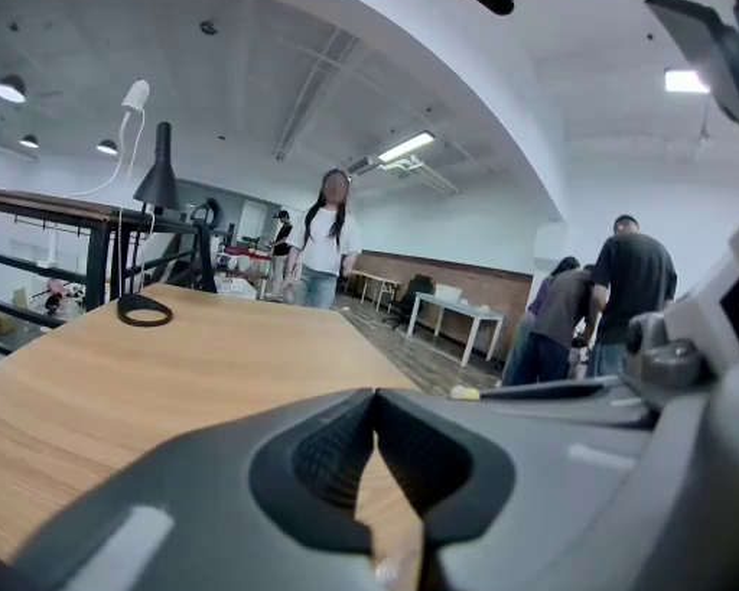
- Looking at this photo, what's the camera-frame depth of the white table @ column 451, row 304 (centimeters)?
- 296.6 cm
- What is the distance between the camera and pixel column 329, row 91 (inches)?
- 93.0 in
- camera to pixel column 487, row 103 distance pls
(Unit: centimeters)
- 95.0 cm
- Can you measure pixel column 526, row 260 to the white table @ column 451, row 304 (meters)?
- 1.252 m
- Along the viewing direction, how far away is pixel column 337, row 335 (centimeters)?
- 71.6 cm
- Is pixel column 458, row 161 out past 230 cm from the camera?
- Yes
